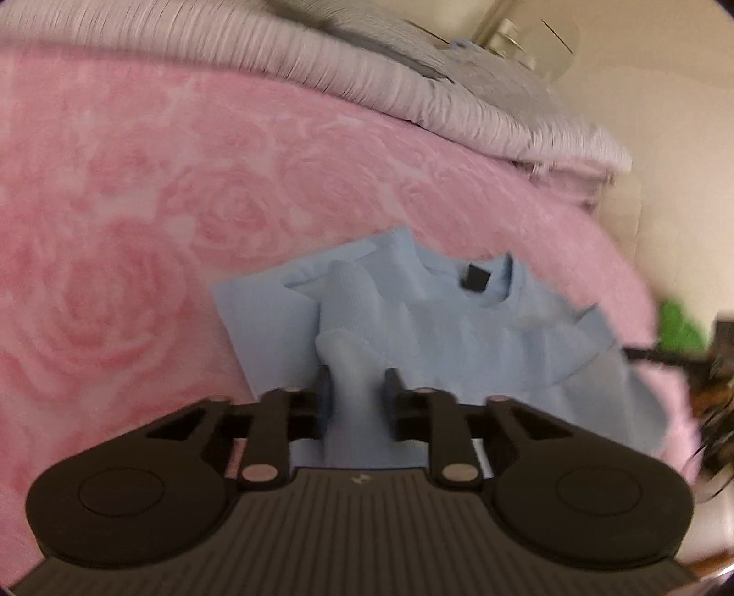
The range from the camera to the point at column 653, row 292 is 80.5 cm.
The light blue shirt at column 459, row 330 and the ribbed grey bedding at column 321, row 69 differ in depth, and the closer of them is the light blue shirt.
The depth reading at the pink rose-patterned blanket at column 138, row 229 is 19.7 cm.
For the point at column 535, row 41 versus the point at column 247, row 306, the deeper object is the point at column 535, row 41.
